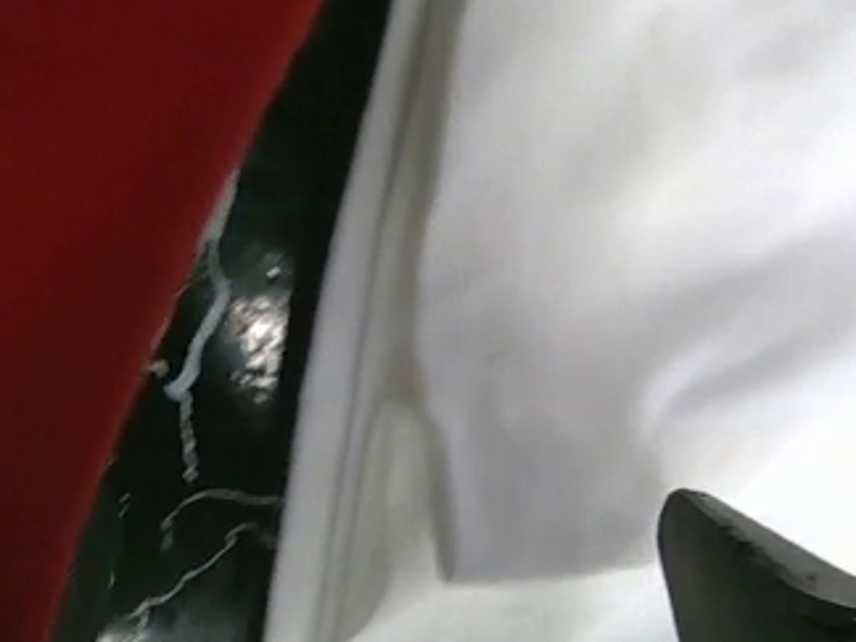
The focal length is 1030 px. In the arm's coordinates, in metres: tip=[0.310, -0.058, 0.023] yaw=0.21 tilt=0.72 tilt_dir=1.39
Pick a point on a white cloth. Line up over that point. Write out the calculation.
White cloth: pixel (796, 175)
Spot straight below the gripper: (367, 505)
Gap right in the picture ≈ 0.072 m
Gap up in the picture ≈ 0.050 m
Picture right, in the arm's axes = (cos(yaw), sin(yaw)) = (cos(0.21), sin(0.21)) = (0.978, 0.208)
Picture up, in the arm's axes = (-sin(yaw), cos(yaw)) = (-0.208, 0.978)
Move = gap right * picture right + gap up * picture up = 0.072 * (0.978, 0.208) + 0.050 * (-0.208, 0.978) = (0.060, 0.064) m
New position = tip + move = (0.310, -0.058) + (0.060, 0.064) = (0.370, 0.006) m
Length of the move = sqrt(0.060^2 + 0.064^2) = 0.088 m
Already lined up (within 0.02 m)? 0.088 >= 0.02, so no
